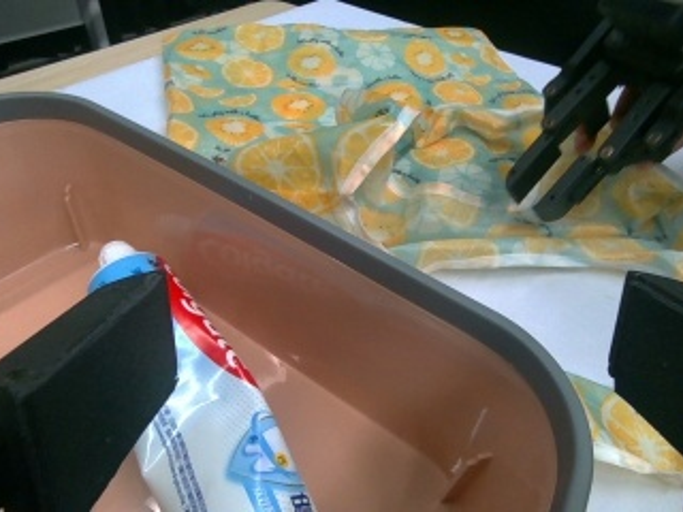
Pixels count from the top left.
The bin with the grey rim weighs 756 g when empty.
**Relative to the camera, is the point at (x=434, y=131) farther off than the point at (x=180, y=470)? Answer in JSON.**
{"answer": true}

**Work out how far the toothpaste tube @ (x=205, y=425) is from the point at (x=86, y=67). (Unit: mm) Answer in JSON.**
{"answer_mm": 442}

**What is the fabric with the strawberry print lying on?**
The fabric's print shows oranges, not strawberries, and it's lying on a white surface.

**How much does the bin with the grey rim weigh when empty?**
It weighs 756 g when empty.

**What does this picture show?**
A close view from a gripper shows a toothpaste tube in a pinkish-brown bin with a grey rim, next to green fabric with an orange-fruit print on a white surface.

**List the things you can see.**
Toothpaste tube, bin, fruit-print fabric, black gripper parts, white surface

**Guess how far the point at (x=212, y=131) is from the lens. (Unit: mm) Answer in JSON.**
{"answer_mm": 362}

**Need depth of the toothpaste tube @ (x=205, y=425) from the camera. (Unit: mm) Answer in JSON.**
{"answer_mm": 162}

